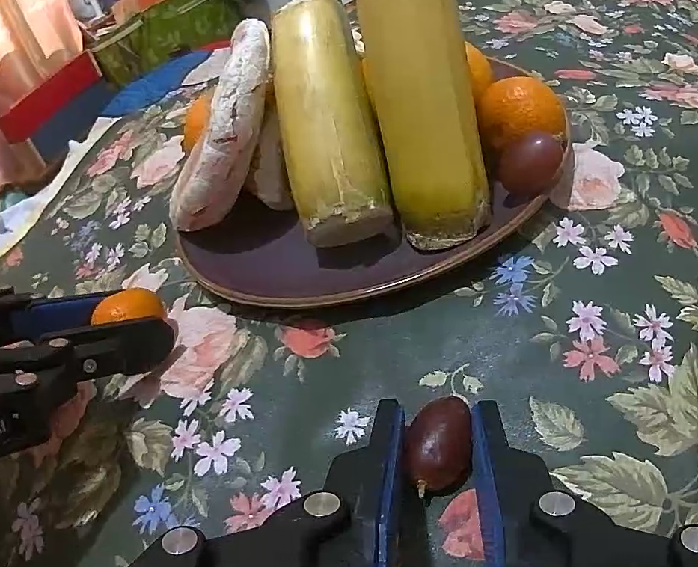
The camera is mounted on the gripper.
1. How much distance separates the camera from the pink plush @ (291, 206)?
pink plush not visible
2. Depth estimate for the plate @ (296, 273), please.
182 mm
